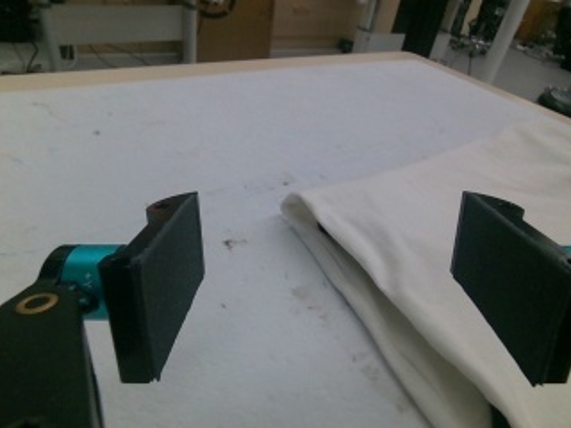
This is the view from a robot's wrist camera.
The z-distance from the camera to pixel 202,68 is 17.4 inches.
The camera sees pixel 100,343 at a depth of 6.4 inches.
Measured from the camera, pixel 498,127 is 17.3 inches away.
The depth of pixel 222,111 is 14.1 inches.
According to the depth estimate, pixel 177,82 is 15.6 inches from the camera.
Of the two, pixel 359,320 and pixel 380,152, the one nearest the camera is pixel 359,320.
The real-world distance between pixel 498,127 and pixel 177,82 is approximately 14.2 inches.
